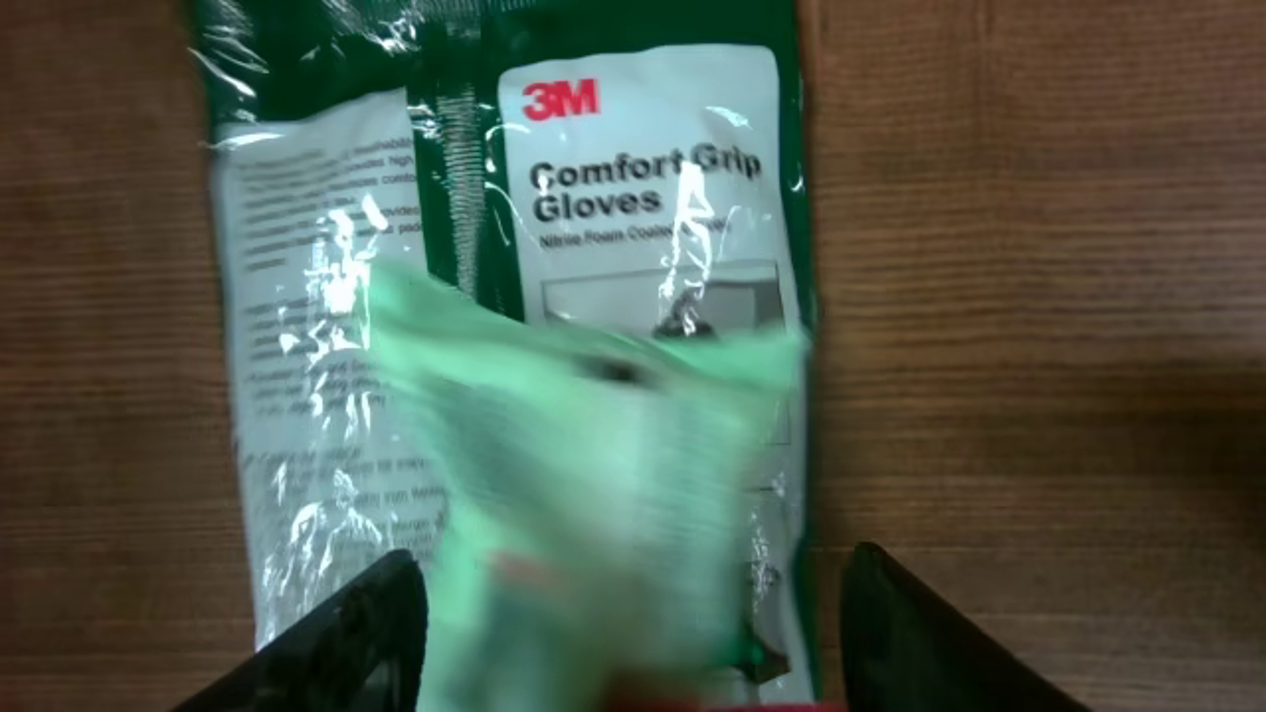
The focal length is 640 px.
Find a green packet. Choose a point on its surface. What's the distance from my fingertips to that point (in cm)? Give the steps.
Where the fingertips would meet: at (628, 586), depth ≈ 9.5 cm
Green packet: at (529, 147), depth ≈ 14.7 cm
Ahead = object depth − fingertip depth = 14.7 − 9.5 = 5.2 cm
Right of the fingertips ≈ -2.3 cm
Down from the fingertips ≈ -8.2 cm
Straight-line distance = √(ahead² + right² + down²) = √(5.2² + (-2.3)² + (-8.2)²) = 10.0 cm
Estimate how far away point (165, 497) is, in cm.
17.2
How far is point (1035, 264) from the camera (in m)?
0.14
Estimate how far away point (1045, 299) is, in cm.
14.3
